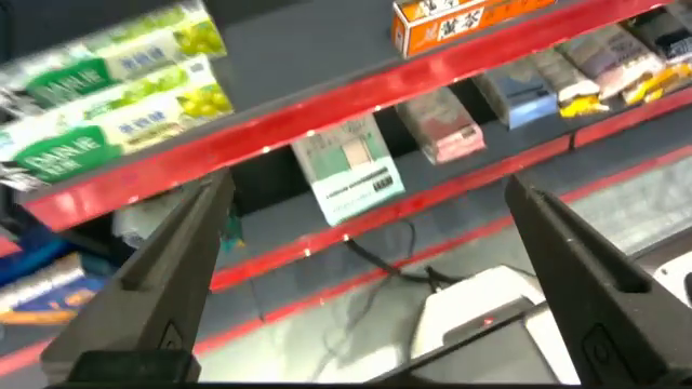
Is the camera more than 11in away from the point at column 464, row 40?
yes
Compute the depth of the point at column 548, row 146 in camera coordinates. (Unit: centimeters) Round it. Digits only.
80
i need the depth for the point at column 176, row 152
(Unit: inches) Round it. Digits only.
14
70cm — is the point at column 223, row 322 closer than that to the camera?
no
